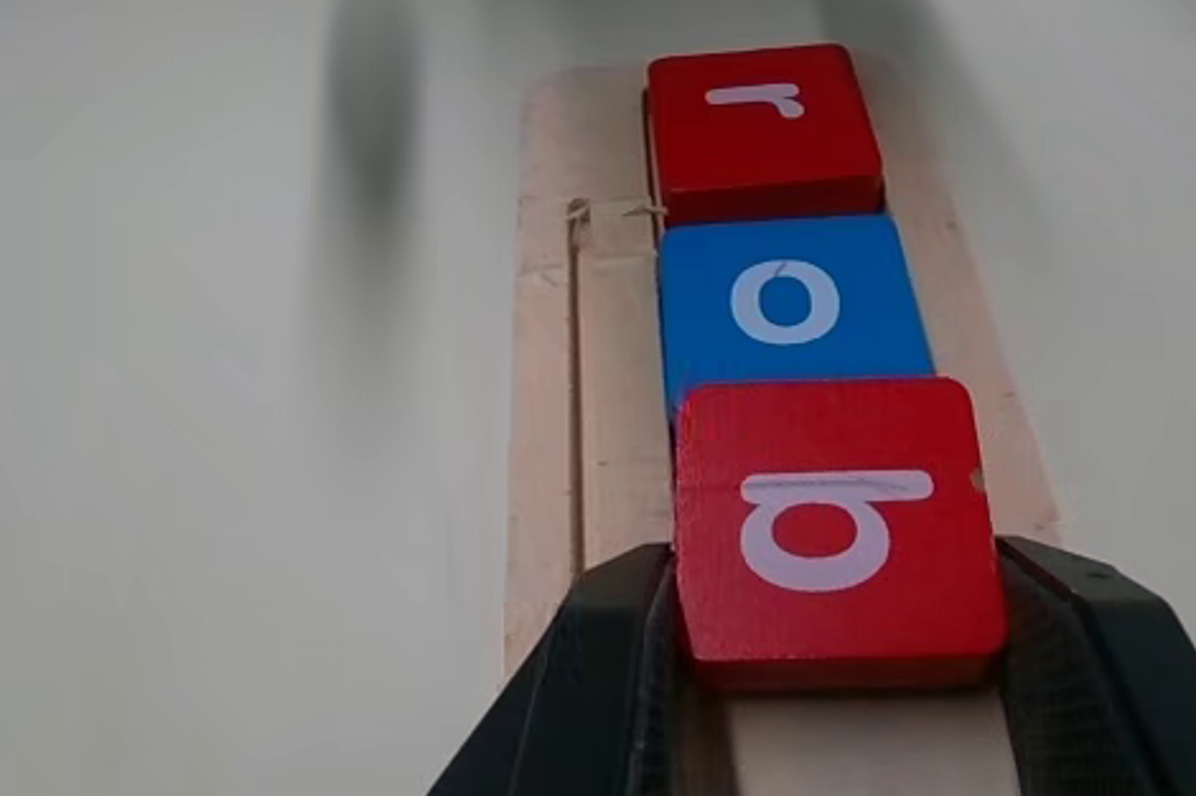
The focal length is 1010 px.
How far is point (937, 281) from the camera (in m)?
0.137
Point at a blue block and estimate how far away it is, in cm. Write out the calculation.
Location: (777, 301)
Edge pixels: (663, 322), (910, 285)
Span in pixels = √((910 − 663)² + (322 − 285)²) = 250 px
Real span ≈ 3.2 cm
Depth = focal length × real span ÷ span in pixels = 1010 × 3.2 ÷ 250 = 12.9 cm
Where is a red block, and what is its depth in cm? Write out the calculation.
Location: (759, 136)
Edge pixels: (655, 144), (868, 126)
Span in pixels = √((868 − 655)² + (144 − 126)²) = 214 px
Real span ≈ 3.1 cm
Depth = focal length × real span ÷ span in pixels = 1010 × 3.1 ÷ 214 = 14.6 cm
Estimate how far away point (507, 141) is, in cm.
16.2
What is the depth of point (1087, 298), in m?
0.143
